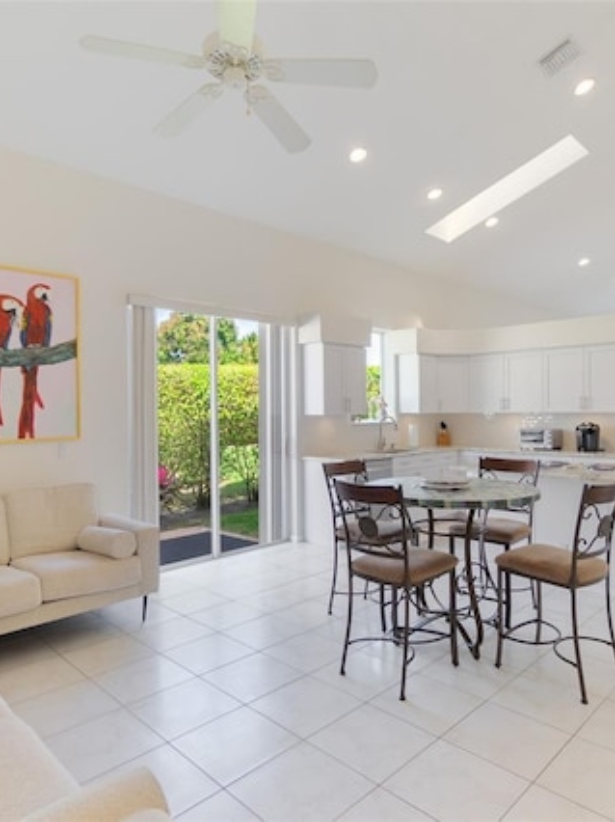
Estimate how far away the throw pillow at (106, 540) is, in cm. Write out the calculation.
Endpoints: (77, 536), (136, 550)
Real span ~ 39.4 cm
Span in the image = sqrt((136 - 77)**2 + (550 - 536)**2) = 61 px
Focal length ~ 560 px
Distance from the camera = focal length * real span / span in the image = 560 * 39.4 / 61 = 361.7 cm
